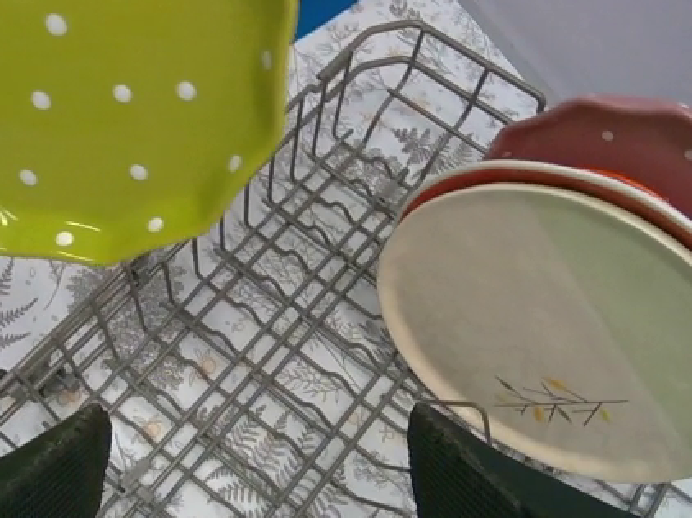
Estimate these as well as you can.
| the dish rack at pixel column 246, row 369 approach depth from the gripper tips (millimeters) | 196 |
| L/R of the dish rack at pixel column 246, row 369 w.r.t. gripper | left |
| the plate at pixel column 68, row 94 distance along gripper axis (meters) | 0.15 |
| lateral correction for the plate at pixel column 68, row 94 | left |
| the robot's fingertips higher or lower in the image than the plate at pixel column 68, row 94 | lower |
